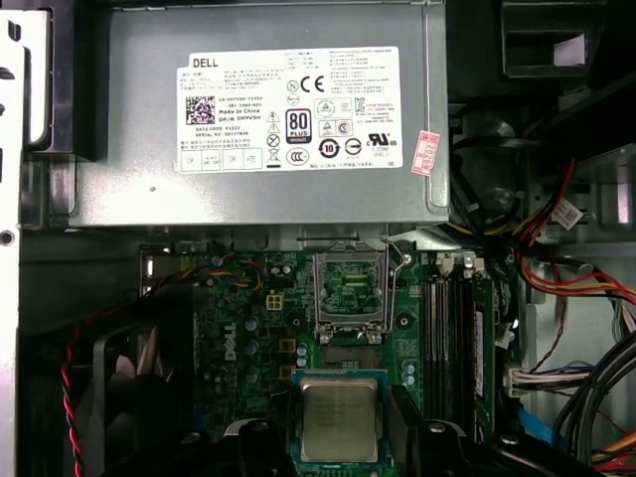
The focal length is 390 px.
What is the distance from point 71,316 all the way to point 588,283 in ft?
0.874

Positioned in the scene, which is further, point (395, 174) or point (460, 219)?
point (460, 219)

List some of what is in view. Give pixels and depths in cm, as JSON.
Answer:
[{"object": "white satin paper label", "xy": [298, 109], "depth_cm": 13.6}, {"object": "green motherboard circuit board", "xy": [249, 318], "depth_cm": 27.4}, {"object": "large grey sheet-metal box", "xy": [258, 199], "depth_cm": 13.5}, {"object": "small flat square cpu", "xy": [339, 418], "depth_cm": 15.1}]

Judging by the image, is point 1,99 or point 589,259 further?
point 589,259

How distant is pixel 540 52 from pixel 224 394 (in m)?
0.264

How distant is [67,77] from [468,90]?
8.82 inches

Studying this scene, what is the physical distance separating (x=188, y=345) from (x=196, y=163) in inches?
5.00

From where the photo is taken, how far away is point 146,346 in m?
0.189

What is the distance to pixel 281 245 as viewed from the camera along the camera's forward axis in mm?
282

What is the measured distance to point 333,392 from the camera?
0.151 meters

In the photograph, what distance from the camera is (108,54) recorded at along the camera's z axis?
0.449ft

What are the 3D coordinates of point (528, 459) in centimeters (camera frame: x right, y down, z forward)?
(5.2, 5.4, 9.7)

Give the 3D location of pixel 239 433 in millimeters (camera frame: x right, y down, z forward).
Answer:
(-21, 51, 105)

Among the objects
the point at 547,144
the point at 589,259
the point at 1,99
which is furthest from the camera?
the point at 589,259

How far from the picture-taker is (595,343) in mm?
283

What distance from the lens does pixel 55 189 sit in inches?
5.30

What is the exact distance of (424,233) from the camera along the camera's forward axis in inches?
11.21

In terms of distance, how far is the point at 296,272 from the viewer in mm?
276
